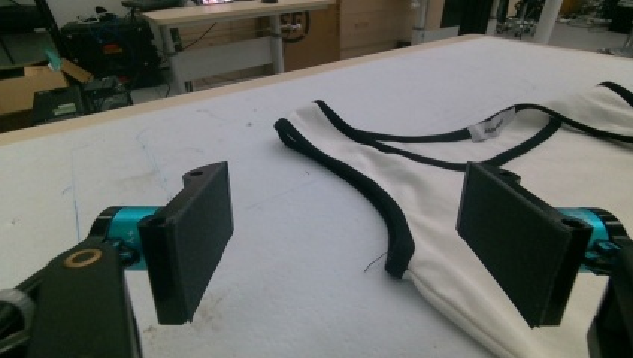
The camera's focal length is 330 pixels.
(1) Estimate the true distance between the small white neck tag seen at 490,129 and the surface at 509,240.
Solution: roughly 9.2 inches
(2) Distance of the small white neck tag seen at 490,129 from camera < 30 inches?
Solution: yes
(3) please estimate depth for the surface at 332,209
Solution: The depth is 8.0 inches.
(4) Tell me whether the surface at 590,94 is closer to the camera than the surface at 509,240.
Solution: no
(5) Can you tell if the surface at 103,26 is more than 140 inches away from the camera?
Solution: no
